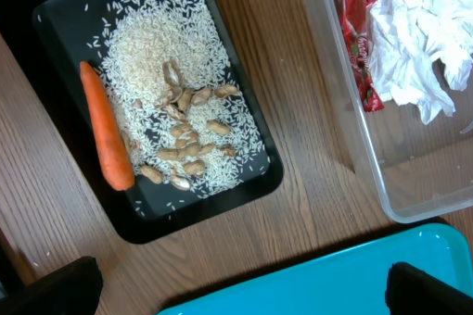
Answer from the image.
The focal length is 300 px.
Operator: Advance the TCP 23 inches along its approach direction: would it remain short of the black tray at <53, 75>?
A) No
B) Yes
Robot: A
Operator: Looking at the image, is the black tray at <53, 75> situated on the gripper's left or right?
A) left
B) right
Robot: A
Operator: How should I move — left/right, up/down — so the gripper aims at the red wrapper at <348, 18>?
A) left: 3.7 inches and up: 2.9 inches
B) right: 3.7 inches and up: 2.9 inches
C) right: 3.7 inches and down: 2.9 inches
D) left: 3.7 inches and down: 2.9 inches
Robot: B
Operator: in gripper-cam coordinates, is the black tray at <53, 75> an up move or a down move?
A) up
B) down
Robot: A
